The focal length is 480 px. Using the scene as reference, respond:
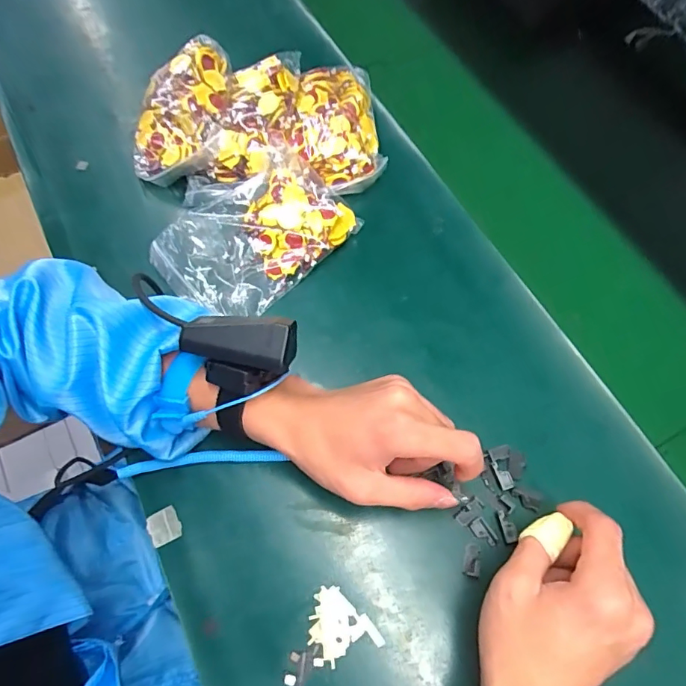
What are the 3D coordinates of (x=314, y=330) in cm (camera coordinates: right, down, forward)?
(-2.3, -0.9, 39.7)

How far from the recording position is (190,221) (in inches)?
16.66

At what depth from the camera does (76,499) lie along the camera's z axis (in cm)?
49.0

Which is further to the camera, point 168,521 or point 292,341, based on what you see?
point 168,521

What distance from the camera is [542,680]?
9.54 inches

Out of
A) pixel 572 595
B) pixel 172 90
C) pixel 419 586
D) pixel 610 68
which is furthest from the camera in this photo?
pixel 610 68

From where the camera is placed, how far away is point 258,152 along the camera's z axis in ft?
1.46

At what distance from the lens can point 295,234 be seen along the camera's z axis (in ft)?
1.37

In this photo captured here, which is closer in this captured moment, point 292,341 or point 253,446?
point 292,341

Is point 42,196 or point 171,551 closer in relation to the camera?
point 171,551

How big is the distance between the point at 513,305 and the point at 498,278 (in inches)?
1.08

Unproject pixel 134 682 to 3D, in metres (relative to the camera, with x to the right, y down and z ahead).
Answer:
(-0.170, 0.277, 0.373)

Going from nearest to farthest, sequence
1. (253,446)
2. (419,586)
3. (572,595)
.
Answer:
(572,595) < (419,586) < (253,446)

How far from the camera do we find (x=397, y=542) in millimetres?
334

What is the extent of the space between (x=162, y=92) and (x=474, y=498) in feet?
1.47

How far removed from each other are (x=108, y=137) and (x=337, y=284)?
293 mm

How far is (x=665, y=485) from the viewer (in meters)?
0.34

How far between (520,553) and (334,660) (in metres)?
0.14

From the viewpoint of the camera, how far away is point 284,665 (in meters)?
0.29

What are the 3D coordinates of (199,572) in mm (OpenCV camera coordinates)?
(-99, 160, 322)

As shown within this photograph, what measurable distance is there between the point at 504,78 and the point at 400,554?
71.3 cm

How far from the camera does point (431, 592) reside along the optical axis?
318mm

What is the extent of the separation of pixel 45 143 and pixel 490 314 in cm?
48.3
